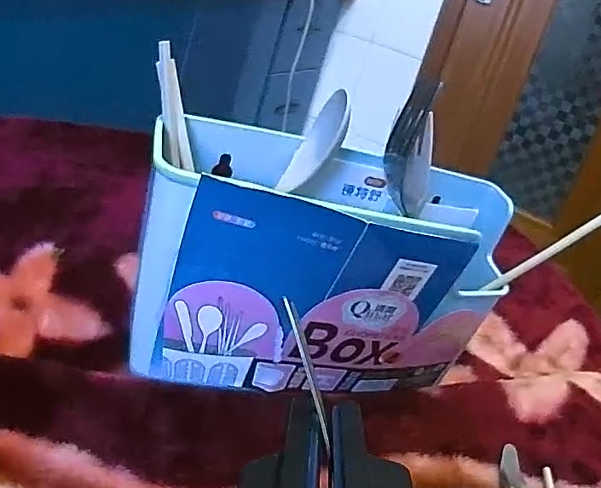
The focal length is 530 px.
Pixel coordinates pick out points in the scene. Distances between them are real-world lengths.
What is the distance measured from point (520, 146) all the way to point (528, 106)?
12.5 cm

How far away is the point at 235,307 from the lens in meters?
0.219

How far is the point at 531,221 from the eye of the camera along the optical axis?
1505 millimetres

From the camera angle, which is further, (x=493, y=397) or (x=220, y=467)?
(x=493, y=397)

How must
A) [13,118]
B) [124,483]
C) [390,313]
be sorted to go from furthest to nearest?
1. [13,118]
2. [390,313]
3. [124,483]

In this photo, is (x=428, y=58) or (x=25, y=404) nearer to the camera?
(x=25, y=404)

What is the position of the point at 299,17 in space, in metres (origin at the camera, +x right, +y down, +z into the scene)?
(-0.008, -0.581, 1.262)

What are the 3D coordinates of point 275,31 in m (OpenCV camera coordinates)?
(-0.063, -0.507, 1.181)

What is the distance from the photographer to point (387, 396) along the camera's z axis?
27.8 centimetres

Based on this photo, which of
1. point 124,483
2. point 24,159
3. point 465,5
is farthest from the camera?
point 465,5

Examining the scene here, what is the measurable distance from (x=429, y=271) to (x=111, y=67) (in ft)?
2.226

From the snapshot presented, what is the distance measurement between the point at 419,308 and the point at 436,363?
62 mm

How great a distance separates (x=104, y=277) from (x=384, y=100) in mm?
1397

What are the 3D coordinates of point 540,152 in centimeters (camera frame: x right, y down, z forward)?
(70.6, -27.9, 142.9)

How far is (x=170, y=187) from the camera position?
19.1cm

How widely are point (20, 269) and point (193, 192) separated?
161mm

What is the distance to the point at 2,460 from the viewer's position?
17.6cm

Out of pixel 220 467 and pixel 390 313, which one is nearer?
pixel 220 467

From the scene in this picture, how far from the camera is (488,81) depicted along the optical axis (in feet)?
4.598

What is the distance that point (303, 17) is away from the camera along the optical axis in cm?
127.2

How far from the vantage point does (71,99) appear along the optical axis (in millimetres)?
684

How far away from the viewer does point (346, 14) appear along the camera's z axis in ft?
4.945

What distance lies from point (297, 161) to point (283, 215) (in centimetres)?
6.3
